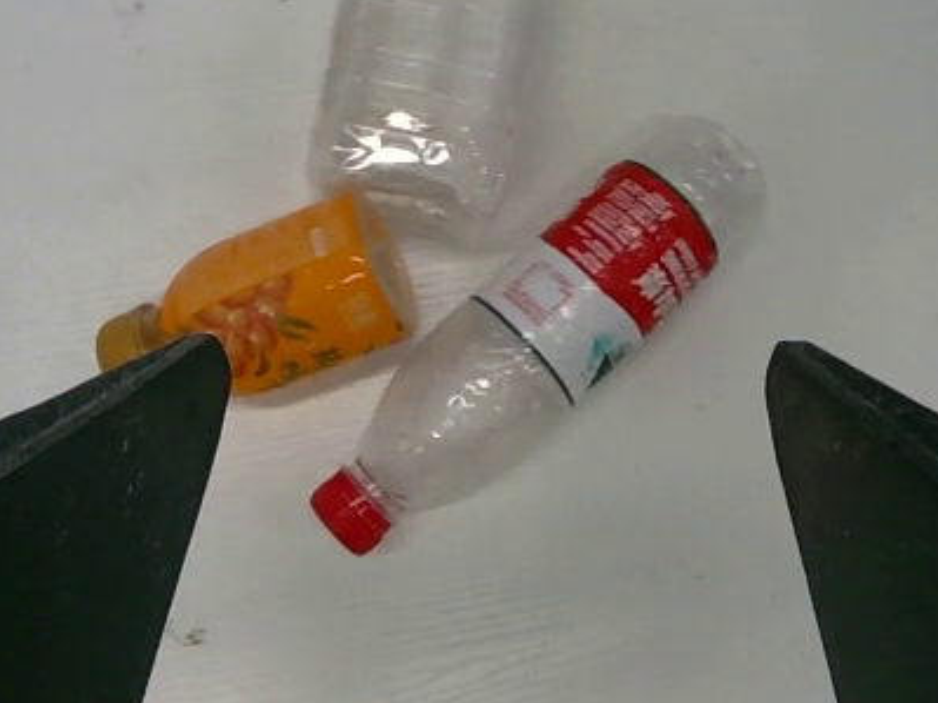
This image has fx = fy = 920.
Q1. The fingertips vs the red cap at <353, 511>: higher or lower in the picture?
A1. Higher

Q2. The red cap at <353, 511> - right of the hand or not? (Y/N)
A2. N

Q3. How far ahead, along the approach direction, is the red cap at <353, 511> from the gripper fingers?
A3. Approx. 6.2 centimetres

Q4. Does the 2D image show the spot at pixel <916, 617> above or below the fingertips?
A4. Below

